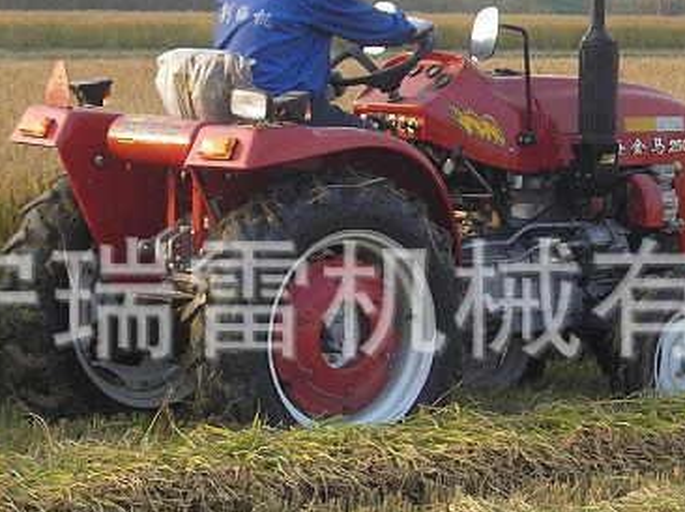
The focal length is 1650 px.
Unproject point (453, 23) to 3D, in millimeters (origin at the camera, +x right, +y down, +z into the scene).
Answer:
(2093, -4374, 30914)

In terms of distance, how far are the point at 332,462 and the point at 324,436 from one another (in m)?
0.16

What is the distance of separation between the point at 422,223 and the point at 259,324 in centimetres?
70

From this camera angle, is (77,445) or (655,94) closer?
(77,445)

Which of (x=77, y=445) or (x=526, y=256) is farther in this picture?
(x=526, y=256)

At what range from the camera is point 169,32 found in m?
30.7

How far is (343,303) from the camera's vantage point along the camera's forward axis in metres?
5.71

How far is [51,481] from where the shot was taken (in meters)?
5.03

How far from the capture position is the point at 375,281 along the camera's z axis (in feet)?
19.0

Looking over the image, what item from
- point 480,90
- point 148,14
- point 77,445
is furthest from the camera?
point 148,14

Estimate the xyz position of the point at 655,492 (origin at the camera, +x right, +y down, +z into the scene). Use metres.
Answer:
(0.91, 0.69, 4.71)

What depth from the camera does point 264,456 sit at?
5.20 metres

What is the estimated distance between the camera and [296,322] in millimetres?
5594

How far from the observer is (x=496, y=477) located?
5.39 meters

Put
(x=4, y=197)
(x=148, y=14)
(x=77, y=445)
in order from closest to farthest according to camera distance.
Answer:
(x=77, y=445), (x=4, y=197), (x=148, y=14)

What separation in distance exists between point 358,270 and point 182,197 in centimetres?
74

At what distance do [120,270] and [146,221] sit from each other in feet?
0.67

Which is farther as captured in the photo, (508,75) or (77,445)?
(508,75)

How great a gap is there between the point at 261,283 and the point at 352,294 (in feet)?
1.41

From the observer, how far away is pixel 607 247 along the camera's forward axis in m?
6.67

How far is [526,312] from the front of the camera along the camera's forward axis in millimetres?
6359

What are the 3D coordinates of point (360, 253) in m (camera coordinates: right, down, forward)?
(0.06, -0.01, 5.78)

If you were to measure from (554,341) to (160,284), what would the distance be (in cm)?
155
